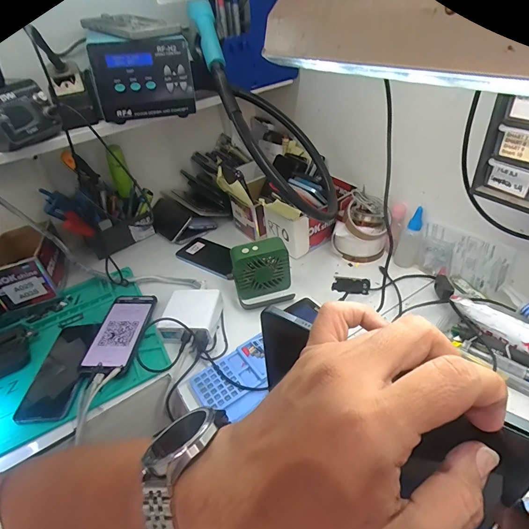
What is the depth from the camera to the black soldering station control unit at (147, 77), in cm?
57.4
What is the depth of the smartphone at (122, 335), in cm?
57.2
